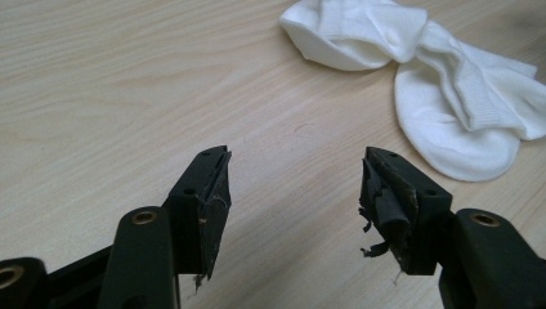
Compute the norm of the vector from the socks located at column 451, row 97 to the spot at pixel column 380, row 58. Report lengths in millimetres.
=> Roughly 49 mm.
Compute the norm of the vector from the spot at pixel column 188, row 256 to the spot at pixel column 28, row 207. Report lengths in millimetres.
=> Roughly 93 mm.
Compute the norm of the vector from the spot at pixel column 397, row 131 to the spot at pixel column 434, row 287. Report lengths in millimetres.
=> Roughly 82 mm.
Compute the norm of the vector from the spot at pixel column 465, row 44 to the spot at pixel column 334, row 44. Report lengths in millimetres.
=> Roughly 106 mm.
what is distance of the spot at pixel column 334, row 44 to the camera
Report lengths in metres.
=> 0.176 m.
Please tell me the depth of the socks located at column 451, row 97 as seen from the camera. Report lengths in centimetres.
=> I'd estimate 16.9 cm.
